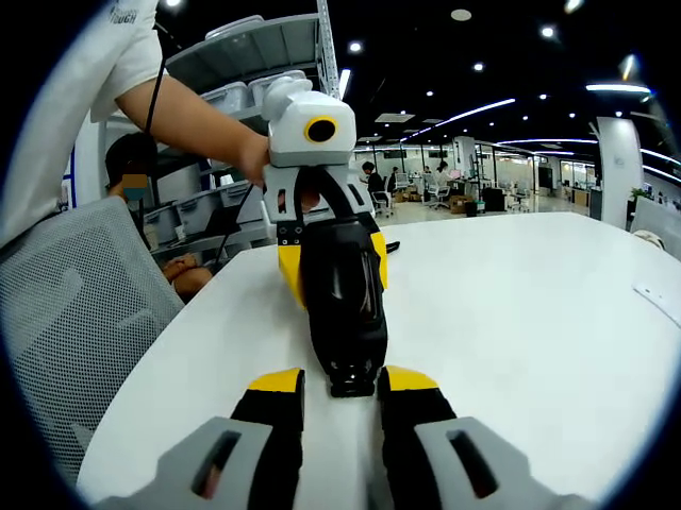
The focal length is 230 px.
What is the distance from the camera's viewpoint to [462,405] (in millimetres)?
89

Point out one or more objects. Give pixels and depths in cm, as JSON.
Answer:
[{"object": "tape measure", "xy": [343, 292], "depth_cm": 11.4}]

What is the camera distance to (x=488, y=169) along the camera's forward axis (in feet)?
14.717

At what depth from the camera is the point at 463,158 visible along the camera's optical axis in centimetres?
475.9

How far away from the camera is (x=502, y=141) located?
170.04 inches

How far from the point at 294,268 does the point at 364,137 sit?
6.067 meters

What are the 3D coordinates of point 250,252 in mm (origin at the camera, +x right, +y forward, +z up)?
(-194, 439, 22)

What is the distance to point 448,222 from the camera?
47.1 cm

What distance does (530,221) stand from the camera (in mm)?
427

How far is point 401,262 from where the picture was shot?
286mm

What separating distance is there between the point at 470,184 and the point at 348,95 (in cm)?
331.4

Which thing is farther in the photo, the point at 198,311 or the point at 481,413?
the point at 198,311

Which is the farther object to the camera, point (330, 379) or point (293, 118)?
point (293, 118)

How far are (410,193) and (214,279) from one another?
224.32 inches

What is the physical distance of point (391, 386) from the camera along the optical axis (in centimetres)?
8.4

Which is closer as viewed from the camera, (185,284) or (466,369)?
(466,369)

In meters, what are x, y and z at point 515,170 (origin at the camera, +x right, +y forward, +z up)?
(4.177, 3.959, 2.262)

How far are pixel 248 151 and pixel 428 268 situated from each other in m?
0.254
